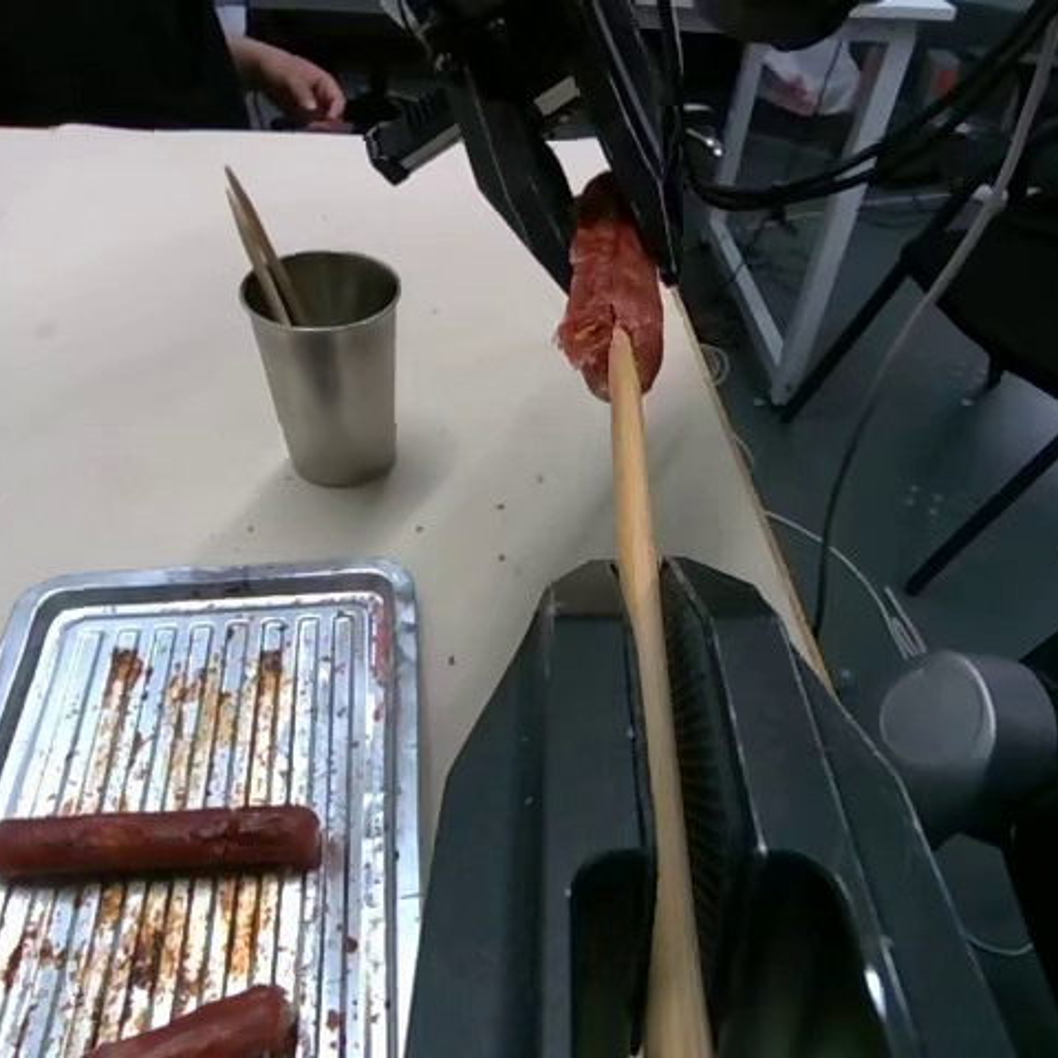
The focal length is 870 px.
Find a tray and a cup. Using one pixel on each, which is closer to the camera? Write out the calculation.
Tray: at (247, 706), depth ≈ 28.6 cm
Cup: at (327, 366), depth ≈ 32.5 cm
Compare the depths: 28.6 < 32.5
Closer: tray
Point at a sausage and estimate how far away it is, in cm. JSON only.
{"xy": [609, 285], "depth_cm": 18.1}
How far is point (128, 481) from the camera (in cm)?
36.6
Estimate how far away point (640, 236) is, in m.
0.202
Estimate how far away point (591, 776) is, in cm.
6.2
